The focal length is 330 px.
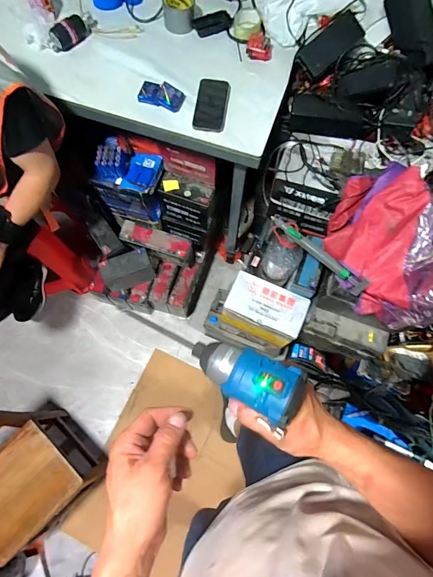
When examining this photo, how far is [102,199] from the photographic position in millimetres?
1135

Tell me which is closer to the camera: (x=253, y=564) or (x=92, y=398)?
(x=253, y=564)

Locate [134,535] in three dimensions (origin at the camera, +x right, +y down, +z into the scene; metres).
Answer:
(-0.075, 0.224, 0.299)

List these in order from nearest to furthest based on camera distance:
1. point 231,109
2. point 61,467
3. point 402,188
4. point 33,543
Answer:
point 402,188
point 231,109
point 61,467
point 33,543

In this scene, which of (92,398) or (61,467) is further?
(92,398)

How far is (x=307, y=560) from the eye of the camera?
30.4 cm

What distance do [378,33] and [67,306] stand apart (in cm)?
145.6

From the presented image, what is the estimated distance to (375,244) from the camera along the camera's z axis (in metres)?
0.807

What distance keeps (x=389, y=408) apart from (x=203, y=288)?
33.40 inches

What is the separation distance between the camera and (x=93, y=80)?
0.886 metres

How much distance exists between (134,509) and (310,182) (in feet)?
2.640

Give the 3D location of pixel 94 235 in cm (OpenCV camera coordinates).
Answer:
(-44.2, -19.1, 117.6)

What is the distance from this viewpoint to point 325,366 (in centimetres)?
132.0

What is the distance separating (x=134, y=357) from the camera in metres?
1.352

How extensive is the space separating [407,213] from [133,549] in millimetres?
840

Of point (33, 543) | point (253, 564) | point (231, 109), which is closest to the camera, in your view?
point (253, 564)

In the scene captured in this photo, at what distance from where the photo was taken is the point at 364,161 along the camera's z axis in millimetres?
890

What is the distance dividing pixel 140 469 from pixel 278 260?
784mm

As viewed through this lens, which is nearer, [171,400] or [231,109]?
[231,109]

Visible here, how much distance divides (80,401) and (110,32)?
1.271 meters

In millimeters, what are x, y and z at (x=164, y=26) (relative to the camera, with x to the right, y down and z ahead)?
(-150, -759, 933)

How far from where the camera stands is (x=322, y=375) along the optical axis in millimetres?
1322

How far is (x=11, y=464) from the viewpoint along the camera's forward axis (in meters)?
0.989
